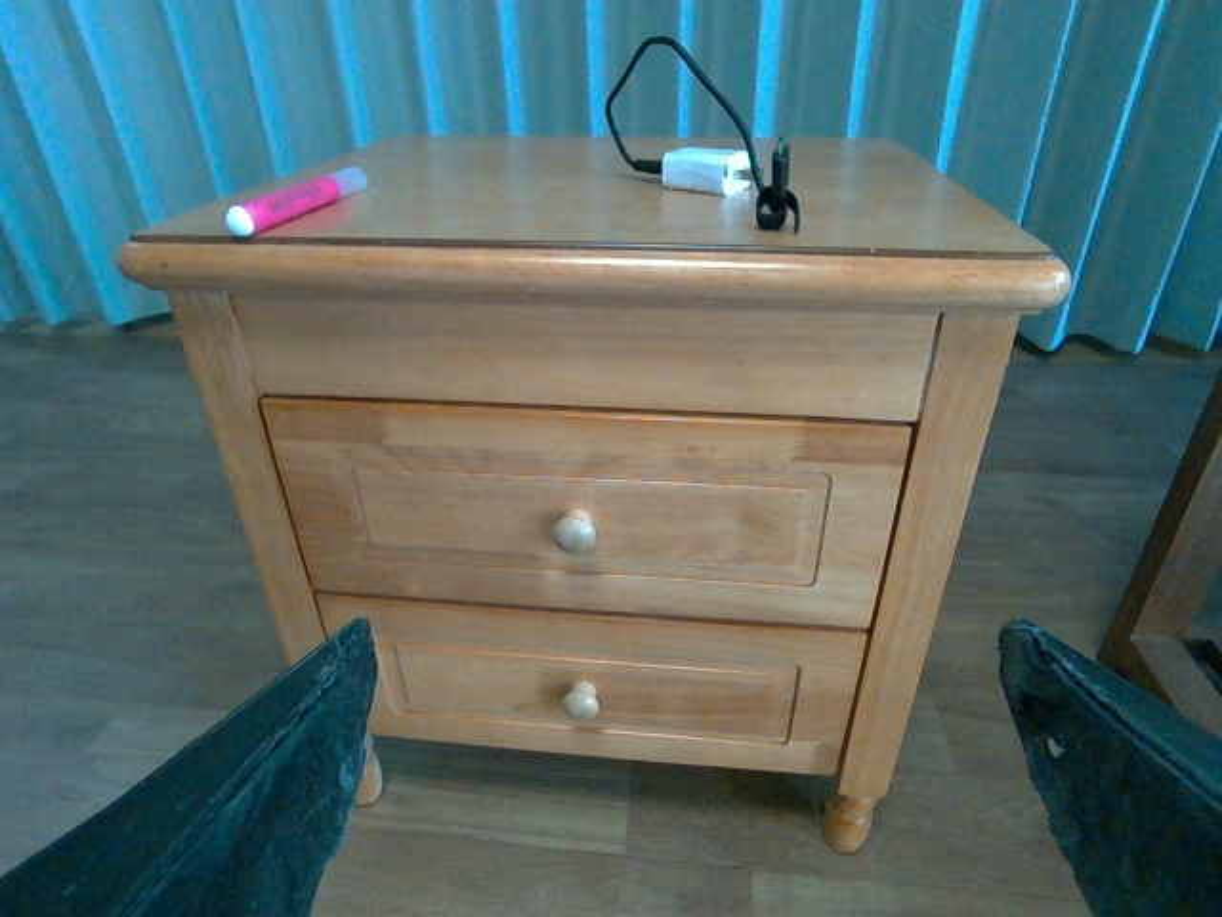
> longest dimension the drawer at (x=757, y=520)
37 cm.
